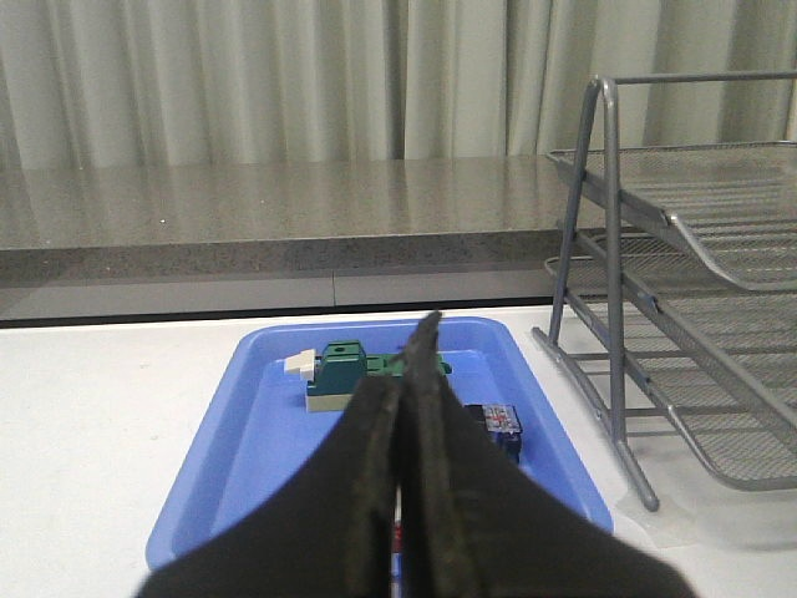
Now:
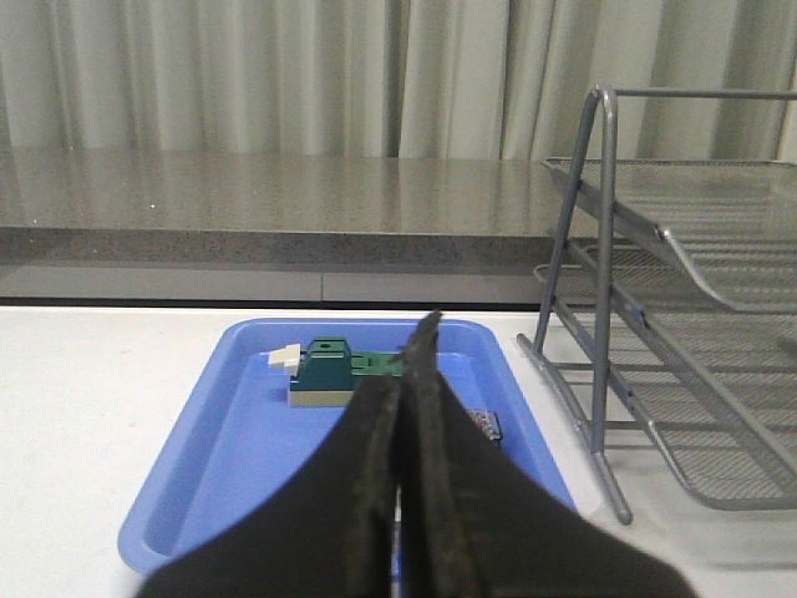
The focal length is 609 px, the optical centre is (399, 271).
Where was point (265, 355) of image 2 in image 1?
[281, 362]
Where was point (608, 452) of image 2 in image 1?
[630, 440]
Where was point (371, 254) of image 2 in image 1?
[381, 257]
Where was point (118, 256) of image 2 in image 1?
[132, 272]
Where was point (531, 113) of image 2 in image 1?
[534, 107]
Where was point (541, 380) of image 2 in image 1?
[558, 372]
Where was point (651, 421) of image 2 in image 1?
[672, 406]
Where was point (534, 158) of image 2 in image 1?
[540, 152]
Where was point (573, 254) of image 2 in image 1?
[583, 245]
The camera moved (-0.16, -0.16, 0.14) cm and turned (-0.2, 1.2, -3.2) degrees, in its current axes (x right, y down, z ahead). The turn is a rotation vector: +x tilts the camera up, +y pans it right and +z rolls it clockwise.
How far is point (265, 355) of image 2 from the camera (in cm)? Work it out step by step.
In image 1: (281, 362)
Lens distortion: small
Without the rotation = (281, 362) rotated by (0.2, -1.2, 3.2) degrees = (263, 353)
Shift in x = 263 - 265 = -2 px, too small to triangulate
Estimated depth ≈ 60.3 cm
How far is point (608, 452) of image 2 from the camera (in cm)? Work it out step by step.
In image 1: (630, 440)
Lens distortion: small
Without the rotation = (630, 440) rotated by (0.2, -1.2, 3.2) degrees = (606, 449)
Shift in y = 449 - 452 = -3 px, too small to triangulate
Estimated depth ≈ 47.9 cm
